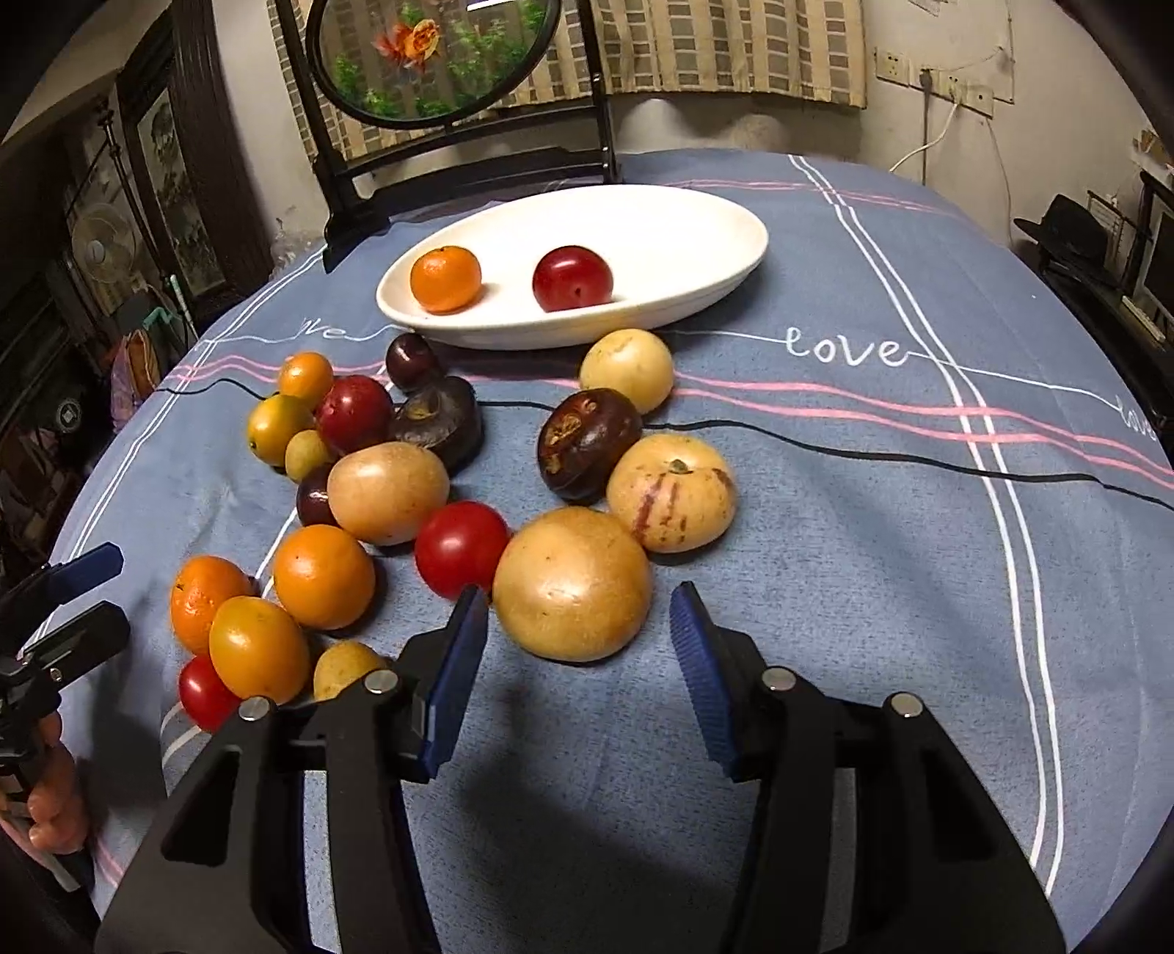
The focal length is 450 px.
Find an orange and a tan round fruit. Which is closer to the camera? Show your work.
Orange: at (446, 276), depth ≈ 24.3 cm
Tan round fruit: at (572, 584), depth ≈ 11.3 cm
Comparison: 11.3 < 24.3
Closer: tan round fruit
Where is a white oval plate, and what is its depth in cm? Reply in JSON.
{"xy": [679, 249], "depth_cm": 27.7}
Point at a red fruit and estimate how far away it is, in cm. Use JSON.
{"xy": [572, 276], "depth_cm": 20.4}
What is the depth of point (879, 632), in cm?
10.8
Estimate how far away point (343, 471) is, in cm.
14.4
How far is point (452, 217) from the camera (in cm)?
44.6
